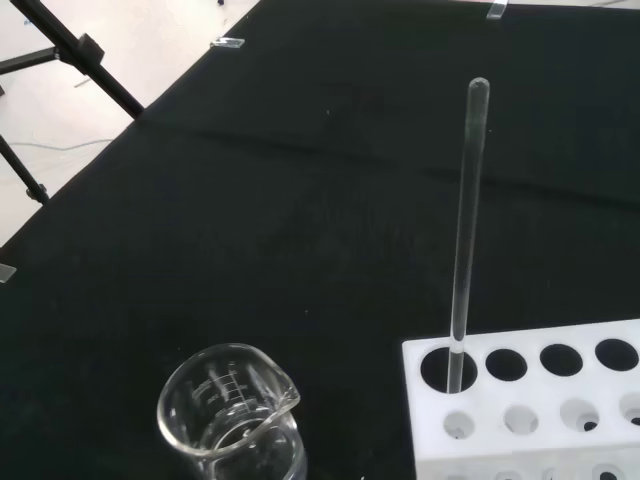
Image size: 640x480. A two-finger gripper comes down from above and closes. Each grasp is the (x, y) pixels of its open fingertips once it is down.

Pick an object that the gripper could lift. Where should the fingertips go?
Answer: [[161, 465], [302, 380]]

